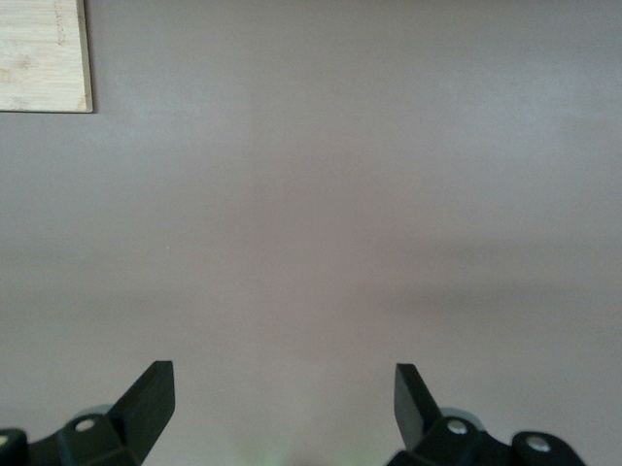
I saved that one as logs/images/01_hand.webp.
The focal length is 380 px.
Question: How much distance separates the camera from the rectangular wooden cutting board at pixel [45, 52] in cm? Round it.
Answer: about 53 cm

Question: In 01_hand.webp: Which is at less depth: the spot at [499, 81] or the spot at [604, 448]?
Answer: the spot at [499, 81]

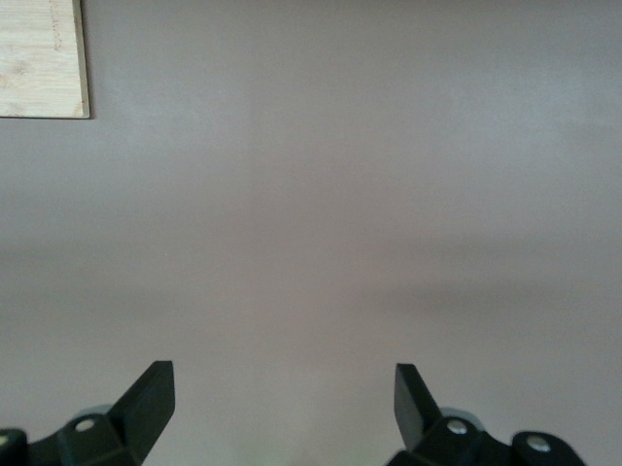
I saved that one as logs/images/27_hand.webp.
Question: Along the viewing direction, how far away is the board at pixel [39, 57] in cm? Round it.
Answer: about 52 cm

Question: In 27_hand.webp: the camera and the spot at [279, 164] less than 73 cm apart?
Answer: yes

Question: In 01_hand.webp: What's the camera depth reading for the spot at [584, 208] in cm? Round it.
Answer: about 58 cm

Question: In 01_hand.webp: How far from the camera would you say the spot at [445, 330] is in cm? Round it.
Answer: about 62 cm

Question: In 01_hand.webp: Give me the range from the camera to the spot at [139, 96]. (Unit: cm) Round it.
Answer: about 55 cm

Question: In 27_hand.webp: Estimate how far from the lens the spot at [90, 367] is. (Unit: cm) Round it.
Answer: about 62 cm

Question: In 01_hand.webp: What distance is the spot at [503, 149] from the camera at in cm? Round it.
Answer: about 56 cm

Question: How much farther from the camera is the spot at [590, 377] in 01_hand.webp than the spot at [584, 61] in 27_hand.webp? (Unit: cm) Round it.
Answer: 10 cm

